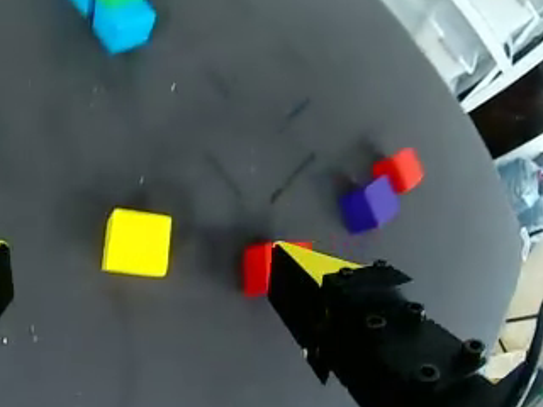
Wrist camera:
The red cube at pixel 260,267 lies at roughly 0.204 m from the camera.
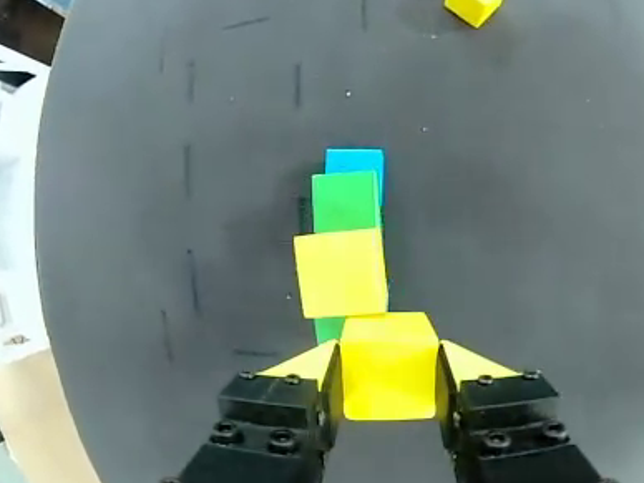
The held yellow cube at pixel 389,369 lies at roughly 0.099 m from the camera.
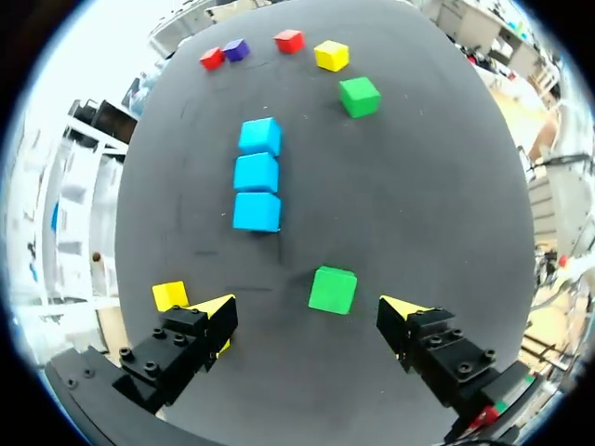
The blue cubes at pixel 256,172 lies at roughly 0.156 m from the camera.
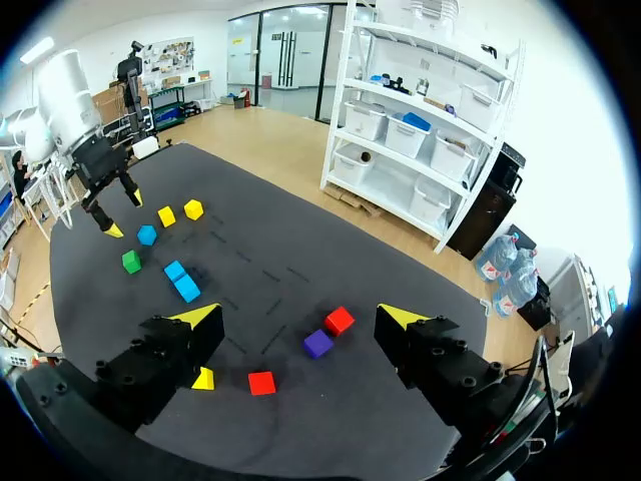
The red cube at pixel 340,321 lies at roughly 0.284 m from the camera.
